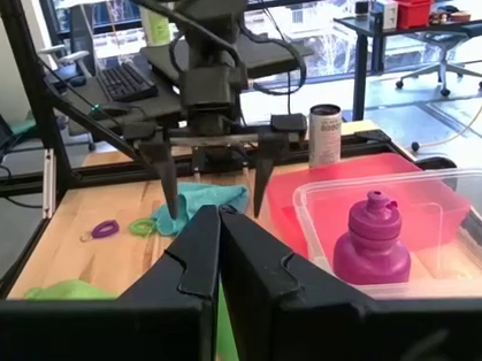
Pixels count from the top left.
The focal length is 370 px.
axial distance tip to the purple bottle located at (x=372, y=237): 192 millimeters
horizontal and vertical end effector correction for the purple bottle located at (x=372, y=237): Right: 156 millimeters, down: 131 millimeters
